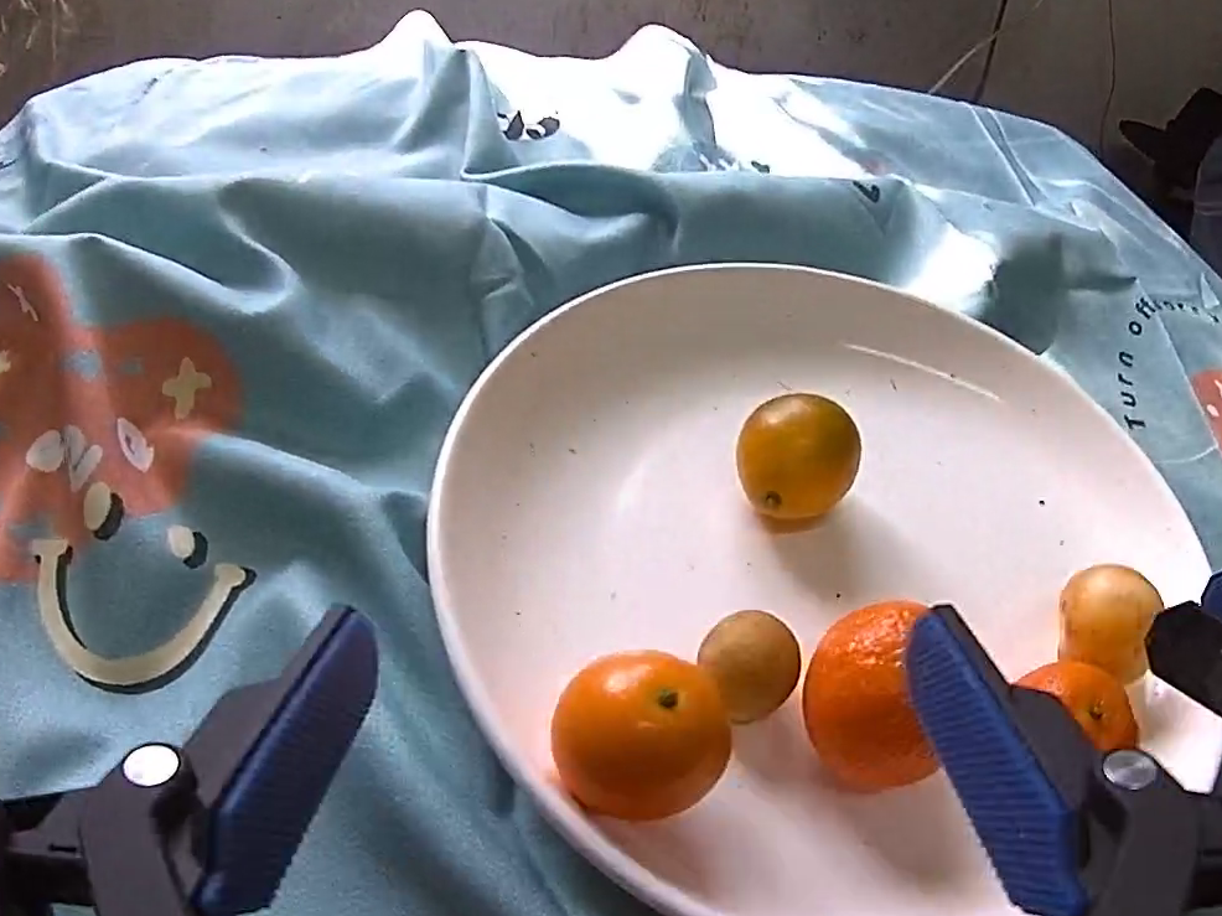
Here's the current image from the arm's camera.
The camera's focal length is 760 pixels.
gripper opening for the yellow-green citrus at [798, 458]:
3.9 centimeters
the pale blue cartoon-print cloth at [242, 288] depth estimate:
23.9 centimeters
nearer the camera, the smooth orange at [641, 734] or the small tan fruit at [750, 664]:
the smooth orange
